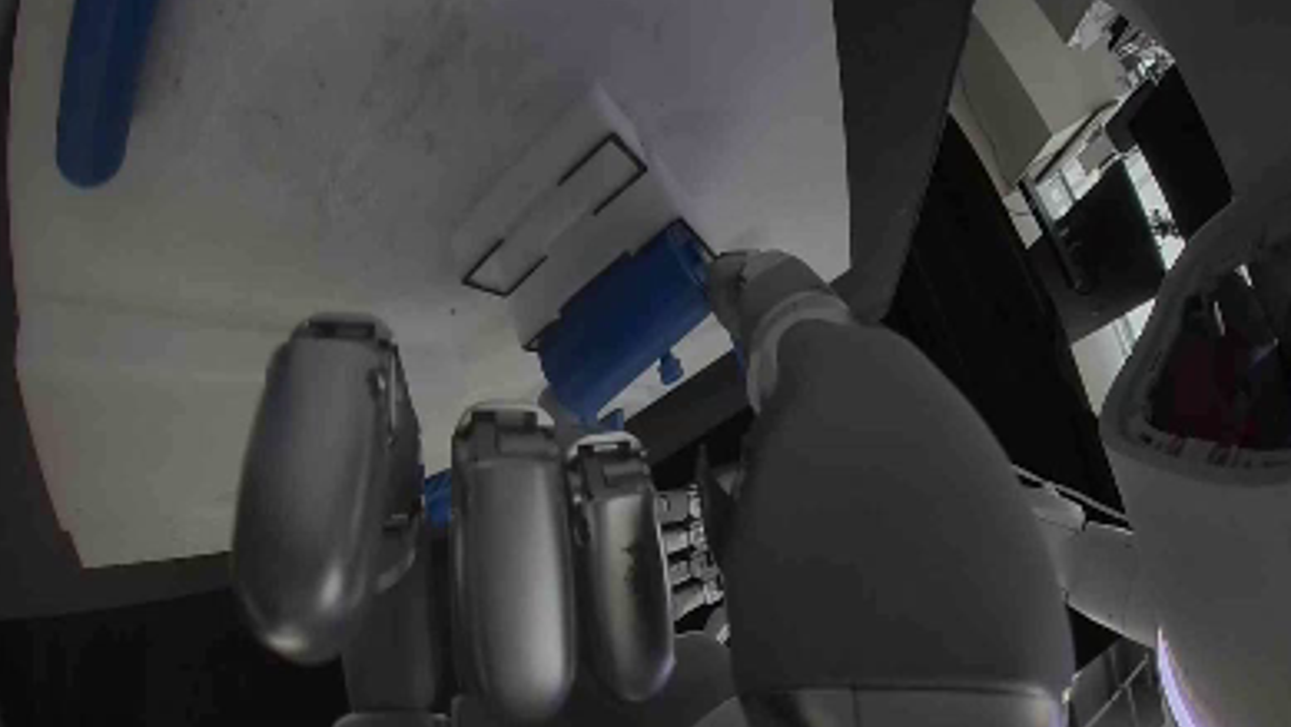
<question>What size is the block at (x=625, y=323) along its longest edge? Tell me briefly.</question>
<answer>Measured end to end, the block at (x=625, y=323) is approximately 2.3 in.</answer>
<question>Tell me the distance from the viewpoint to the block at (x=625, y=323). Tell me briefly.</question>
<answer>The camera is separated from the block at (x=625, y=323) by 5.2 in.</answer>
